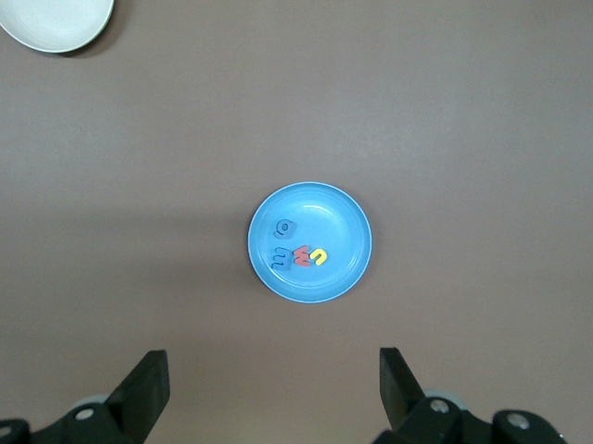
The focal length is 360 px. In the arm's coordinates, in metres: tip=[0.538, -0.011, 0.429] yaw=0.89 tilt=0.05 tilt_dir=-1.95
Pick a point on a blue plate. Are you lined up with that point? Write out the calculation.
Blue plate: pixel (309, 240)
Where the gripper would land: (302, 225)
Error right in the picture ≈ 0.011 m
Error up in the picture ≈ -0.023 m
Picture right, in the arm's axes = (cos(yaw), sin(yaw)) = (cos(0.89), sin(0.89)) = (0.629, 0.777)
Picture up, in the arm's axes = (-sin(yaw), cos(yaw)) = (-0.777, 0.629)
Move = error right * picture right + error up * picture up = 0.011 * (0.629, 0.777) + (-0.023) * (-0.777, 0.629) = (0.025, -0.006) m
Target = tip + move = (0.538, -0.011) + (0.025, -0.006) = (0.563, -0.017) m
Length of the move = sqrt(0.025^2 + (-0.006)^2) = 0.026 m
Lined up (within 0.02 m)? 0.026 >= 0.02, so no
